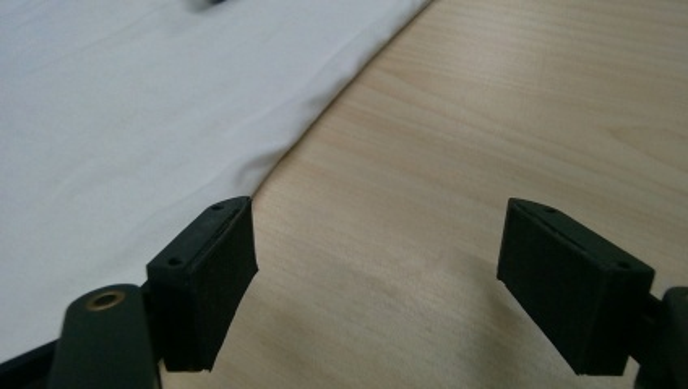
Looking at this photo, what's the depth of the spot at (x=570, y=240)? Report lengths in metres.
0.070 metres
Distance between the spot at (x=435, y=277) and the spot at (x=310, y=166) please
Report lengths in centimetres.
6.4 centimetres
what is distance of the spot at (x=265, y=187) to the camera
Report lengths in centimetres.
14.0 centimetres
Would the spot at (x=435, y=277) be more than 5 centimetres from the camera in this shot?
Yes
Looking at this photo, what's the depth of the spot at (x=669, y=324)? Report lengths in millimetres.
57 millimetres
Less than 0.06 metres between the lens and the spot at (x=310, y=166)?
No
